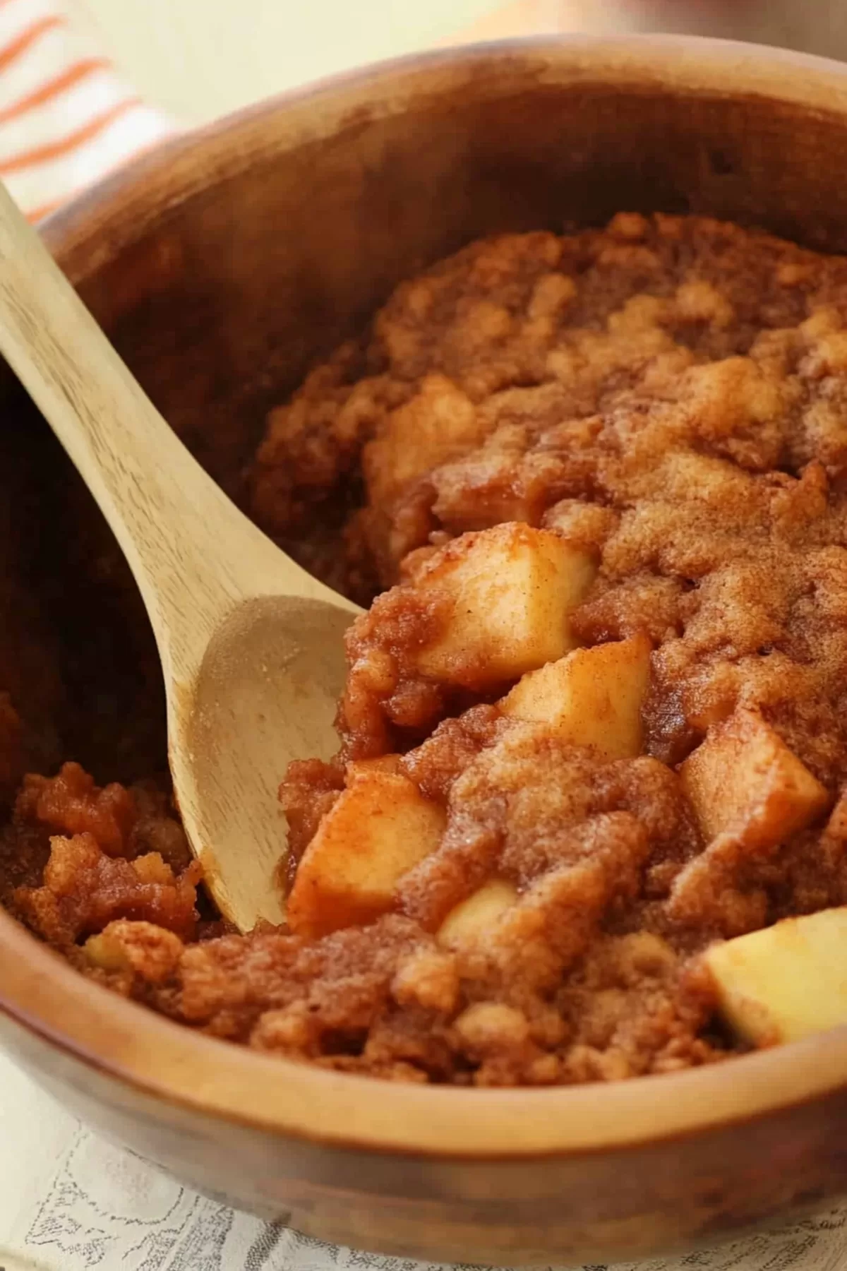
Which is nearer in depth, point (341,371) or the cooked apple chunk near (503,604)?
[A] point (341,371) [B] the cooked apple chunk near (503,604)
B
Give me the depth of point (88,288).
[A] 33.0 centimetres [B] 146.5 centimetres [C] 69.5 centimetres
A
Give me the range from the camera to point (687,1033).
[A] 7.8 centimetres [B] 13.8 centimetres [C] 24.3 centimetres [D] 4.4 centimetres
C
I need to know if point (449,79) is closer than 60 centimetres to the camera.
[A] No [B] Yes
B
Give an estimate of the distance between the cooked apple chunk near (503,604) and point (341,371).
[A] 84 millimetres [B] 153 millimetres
A
